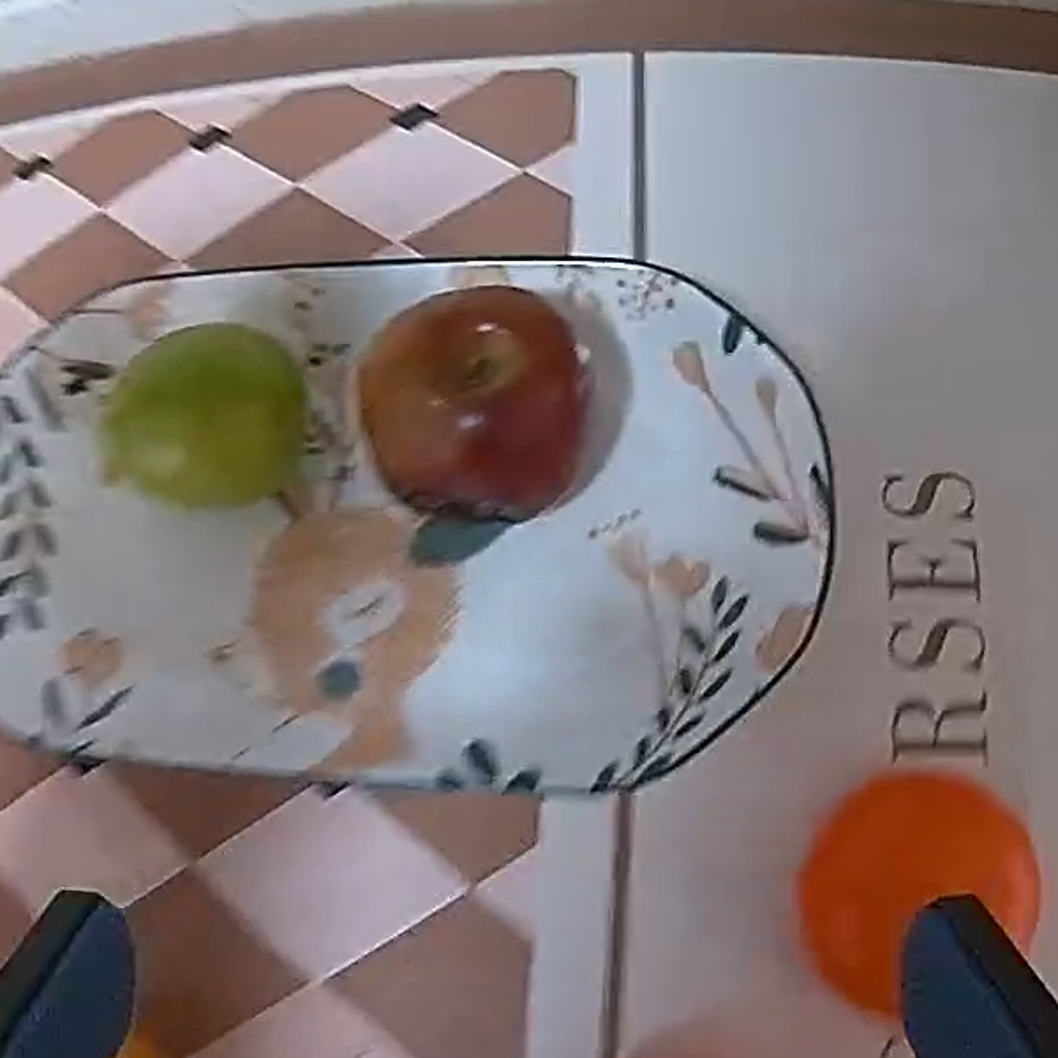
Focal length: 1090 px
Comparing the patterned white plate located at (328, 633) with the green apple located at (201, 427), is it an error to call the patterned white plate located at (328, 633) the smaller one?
Yes.
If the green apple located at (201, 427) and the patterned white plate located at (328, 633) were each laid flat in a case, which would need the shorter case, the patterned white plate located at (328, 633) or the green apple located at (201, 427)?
The green apple.
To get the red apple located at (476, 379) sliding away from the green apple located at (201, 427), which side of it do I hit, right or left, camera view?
Left.
